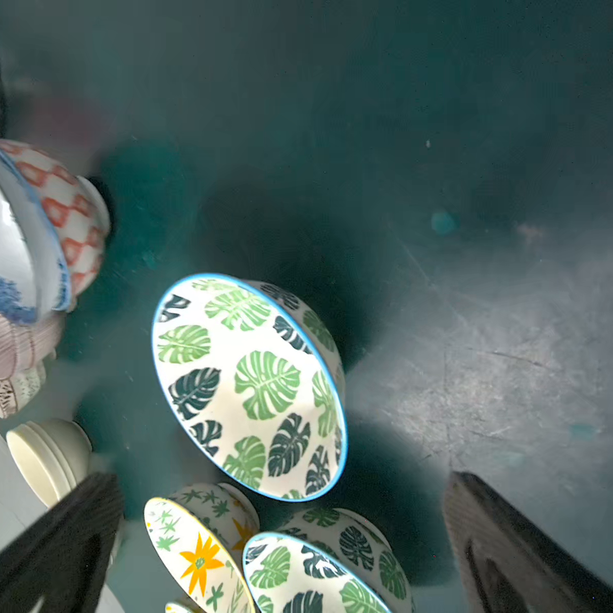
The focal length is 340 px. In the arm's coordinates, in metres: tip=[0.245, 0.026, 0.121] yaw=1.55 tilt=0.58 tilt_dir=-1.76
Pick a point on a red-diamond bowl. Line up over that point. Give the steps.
Red-diamond bowl: at (77, 223)
Going straight down, the gripper lands at: (386, 332)
Gap right in the image ≈ -0.204 m
Gap up in the image ≈ 0.043 m
Image right, in the arm's axes = (cos(yaw), sin(yaw)) = (cos(1.55), sin(1.55)) = (0.021, 1.000)
Image up, in the arm's axes = (-sin(yaw), cos(yaw)) = (-1.000, 0.021)
Move = gap right × image right + gap up × image up = -0.204 × (0.021, 1.000) + 0.043 × (-1.000, 0.021) = (-0.047, -0.203) m
Target = tip + move = (0.245, 0.026) + (-0.047, -0.203) = (0.198, -0.177) m
Length of the move = √((-0.047)² + (-0.203)²) = 0.208 m
Already lined up (within 0.02 m)? 0.208 ≥ 0.02, so no
